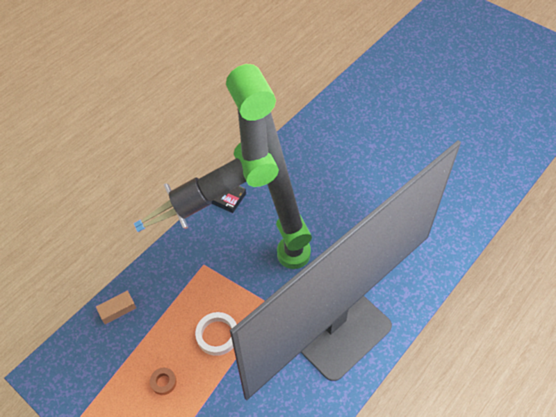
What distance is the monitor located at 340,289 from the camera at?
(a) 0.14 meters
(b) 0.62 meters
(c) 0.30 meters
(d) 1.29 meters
(d) 1.29 meters
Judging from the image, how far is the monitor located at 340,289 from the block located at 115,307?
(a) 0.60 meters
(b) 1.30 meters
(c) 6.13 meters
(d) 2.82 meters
(a) 0.60 meters
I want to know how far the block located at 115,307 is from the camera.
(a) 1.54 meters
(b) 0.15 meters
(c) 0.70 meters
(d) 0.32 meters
(a) 1.54 meters
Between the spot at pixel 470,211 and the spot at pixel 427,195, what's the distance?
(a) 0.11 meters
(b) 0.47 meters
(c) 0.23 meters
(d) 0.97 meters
(b) 0.47 meters
